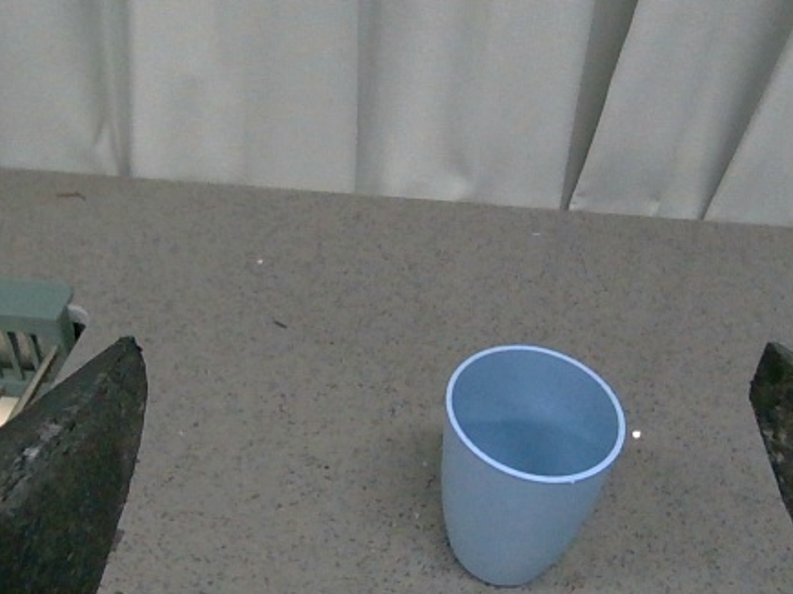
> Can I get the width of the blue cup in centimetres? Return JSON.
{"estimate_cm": 7.5}
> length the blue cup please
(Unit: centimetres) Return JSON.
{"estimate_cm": 11.2}
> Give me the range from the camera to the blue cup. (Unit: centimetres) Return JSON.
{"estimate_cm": 37.8}
